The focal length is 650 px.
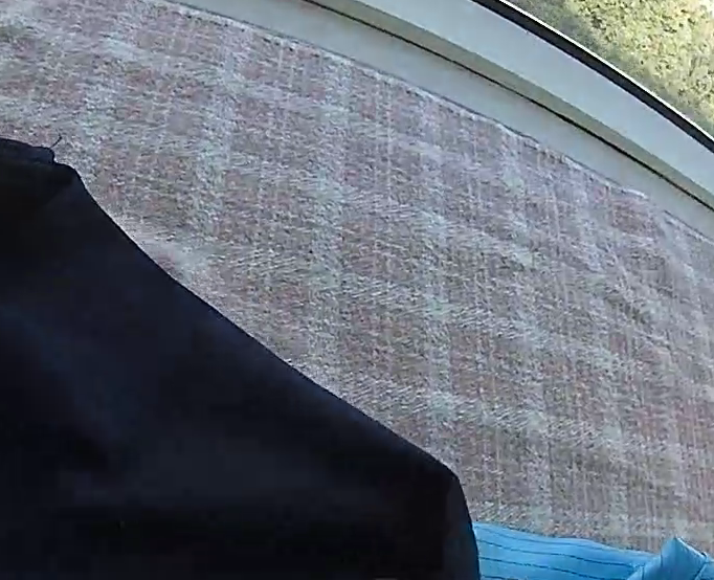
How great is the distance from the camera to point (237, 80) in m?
0.21

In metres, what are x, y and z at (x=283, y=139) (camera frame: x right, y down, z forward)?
(-0.025, -0.050, 0.207)

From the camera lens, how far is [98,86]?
0.19 m

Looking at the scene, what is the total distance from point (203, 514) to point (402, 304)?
93mm

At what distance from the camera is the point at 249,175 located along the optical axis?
19.5 centimetres

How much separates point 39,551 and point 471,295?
0.15m

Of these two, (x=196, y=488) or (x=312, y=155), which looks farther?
(x=312, y=155)

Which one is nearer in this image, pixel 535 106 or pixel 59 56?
pixel 59 56

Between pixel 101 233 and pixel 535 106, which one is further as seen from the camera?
pixel 535 106

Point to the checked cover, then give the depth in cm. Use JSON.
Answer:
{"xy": [444, 238], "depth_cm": 22.0}

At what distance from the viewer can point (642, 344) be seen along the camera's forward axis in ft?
0.84

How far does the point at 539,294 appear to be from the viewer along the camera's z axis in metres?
0.23

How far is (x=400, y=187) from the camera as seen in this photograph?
220 millimetres

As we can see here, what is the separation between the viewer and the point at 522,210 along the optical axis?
24.7 centimetres

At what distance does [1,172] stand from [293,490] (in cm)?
11.7

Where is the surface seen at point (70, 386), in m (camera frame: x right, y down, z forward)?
(-0.068, 0.020, 0.141)

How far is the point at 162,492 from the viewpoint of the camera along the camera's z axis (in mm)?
137

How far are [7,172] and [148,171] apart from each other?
42mm
